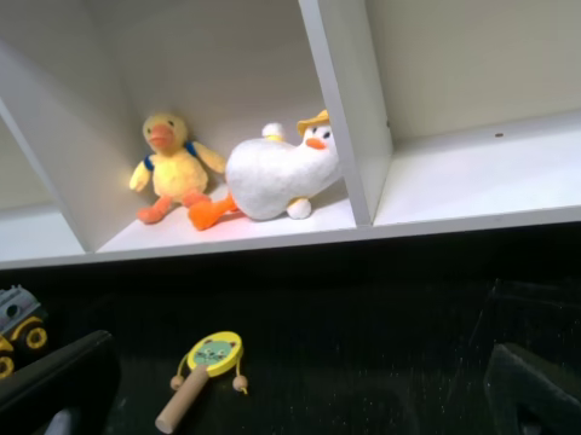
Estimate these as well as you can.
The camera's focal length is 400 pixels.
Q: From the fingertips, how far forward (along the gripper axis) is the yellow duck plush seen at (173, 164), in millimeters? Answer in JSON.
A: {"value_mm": 368}
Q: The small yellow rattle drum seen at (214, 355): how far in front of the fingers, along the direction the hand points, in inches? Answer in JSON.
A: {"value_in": 6.7}
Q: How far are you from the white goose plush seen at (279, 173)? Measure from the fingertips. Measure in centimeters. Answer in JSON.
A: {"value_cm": 26.2}
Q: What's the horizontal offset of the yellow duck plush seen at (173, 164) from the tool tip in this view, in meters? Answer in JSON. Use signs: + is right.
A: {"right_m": -0.166}
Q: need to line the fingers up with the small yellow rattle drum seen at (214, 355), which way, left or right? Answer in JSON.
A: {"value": "left"}
